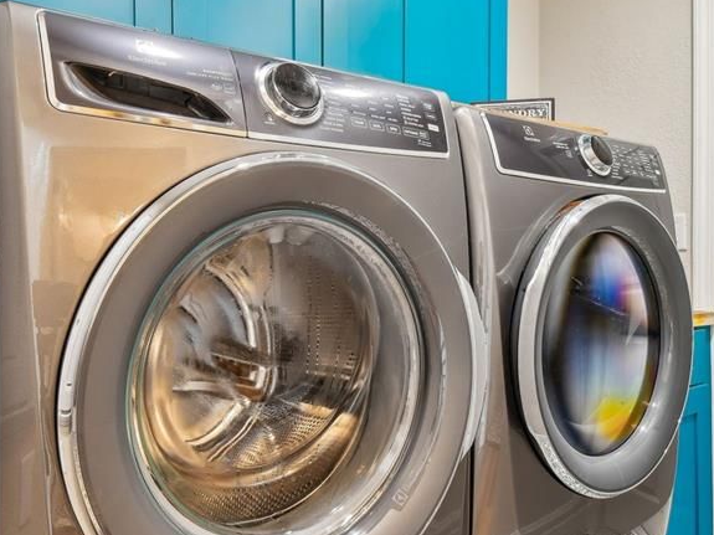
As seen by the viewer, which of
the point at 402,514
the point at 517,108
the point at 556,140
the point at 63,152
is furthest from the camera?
the point at 517,108

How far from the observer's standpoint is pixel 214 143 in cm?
64

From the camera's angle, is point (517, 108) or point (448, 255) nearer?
point (448, 255)

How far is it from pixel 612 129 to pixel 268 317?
1.86m

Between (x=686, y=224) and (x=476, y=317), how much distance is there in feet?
4.88

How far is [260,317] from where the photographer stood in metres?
0.83

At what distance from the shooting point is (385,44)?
59.1 inches

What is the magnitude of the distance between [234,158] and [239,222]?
0.23 ft

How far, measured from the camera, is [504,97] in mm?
1714

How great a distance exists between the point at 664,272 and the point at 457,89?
0.77 metres

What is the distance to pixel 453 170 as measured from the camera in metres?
0.87

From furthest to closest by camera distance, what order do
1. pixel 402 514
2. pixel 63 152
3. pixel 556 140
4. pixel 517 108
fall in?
pixel 517 108
pixel 556 140
pixel 402 514
pixel 63 152

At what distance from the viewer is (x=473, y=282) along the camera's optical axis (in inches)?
34.9

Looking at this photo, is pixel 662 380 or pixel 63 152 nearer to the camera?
pixel 63 152

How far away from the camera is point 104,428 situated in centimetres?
54

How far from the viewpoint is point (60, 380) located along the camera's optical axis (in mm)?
531

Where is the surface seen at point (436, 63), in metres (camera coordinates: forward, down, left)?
(1.60, -0.54, -0.21)

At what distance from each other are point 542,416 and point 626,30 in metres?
1.84

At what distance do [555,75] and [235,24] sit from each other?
5.33ft

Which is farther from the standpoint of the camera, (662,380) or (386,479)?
(662,380)

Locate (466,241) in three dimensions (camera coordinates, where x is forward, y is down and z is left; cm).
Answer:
(87, -4, -16)

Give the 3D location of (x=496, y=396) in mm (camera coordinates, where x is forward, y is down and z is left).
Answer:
(873, 191, -204)

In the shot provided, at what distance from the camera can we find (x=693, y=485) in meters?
1.78
